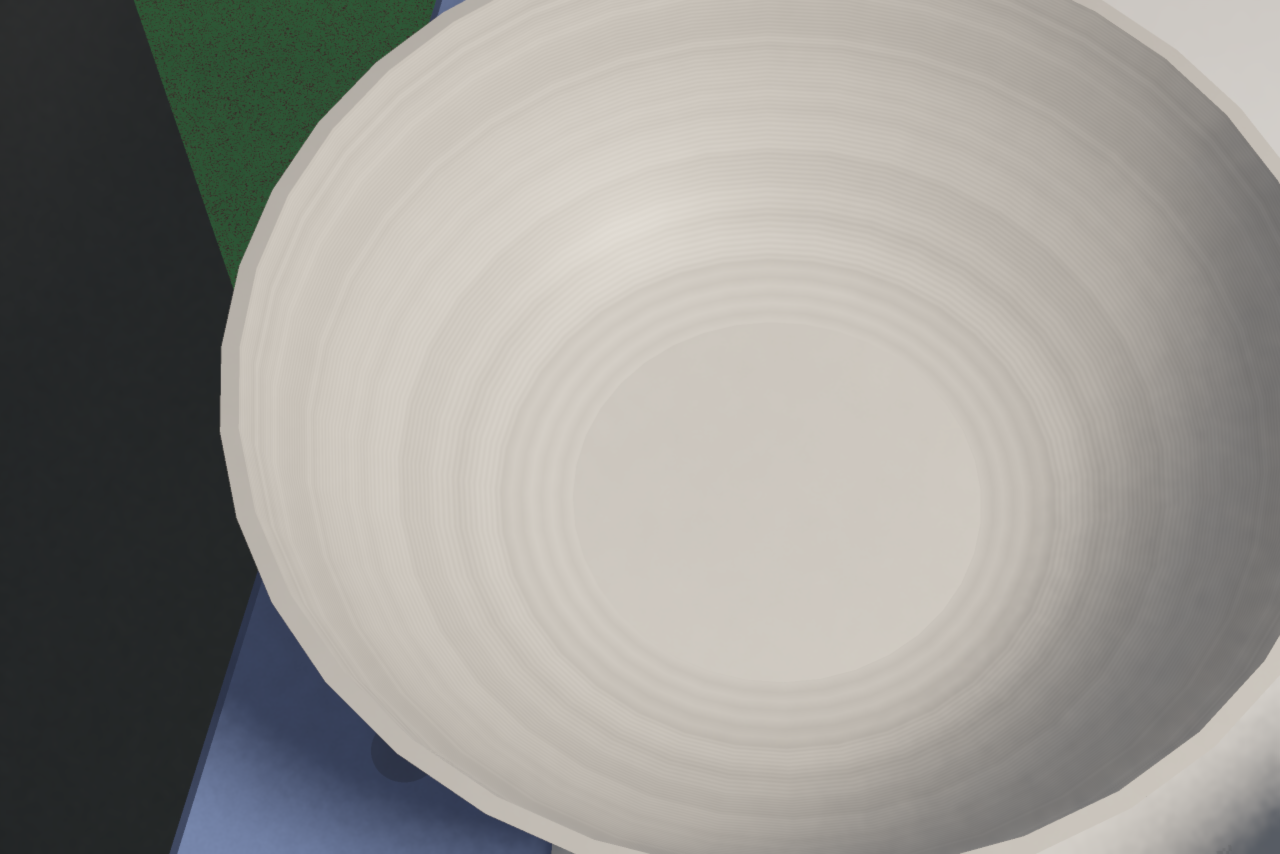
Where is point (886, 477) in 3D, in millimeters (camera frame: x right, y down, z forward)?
(46, 9, 389)

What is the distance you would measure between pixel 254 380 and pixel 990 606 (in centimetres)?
13.6

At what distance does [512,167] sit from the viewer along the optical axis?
39.7cm

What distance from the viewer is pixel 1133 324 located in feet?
1.259

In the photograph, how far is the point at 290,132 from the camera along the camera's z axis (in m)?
1.573

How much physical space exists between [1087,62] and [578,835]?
0.577 ft

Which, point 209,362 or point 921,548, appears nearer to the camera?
point 921,548

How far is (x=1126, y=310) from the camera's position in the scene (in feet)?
1.263

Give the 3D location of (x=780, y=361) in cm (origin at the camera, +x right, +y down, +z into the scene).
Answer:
(2.7, -1.3, 40.2)

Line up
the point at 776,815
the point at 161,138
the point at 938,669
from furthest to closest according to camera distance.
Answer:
the point at 161,138, the point at 938,669, the point at 776,815

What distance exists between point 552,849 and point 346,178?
0.407ft

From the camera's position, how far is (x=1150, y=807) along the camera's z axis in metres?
0.360

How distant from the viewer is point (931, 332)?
0.403 m

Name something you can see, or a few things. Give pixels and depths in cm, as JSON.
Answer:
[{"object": "bowl", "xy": [773, 418], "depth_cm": 39.6}]

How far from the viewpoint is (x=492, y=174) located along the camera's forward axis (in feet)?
1.296

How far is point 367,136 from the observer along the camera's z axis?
0.373 metres

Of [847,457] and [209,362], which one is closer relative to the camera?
[847,457]

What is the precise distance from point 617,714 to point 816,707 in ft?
0.115
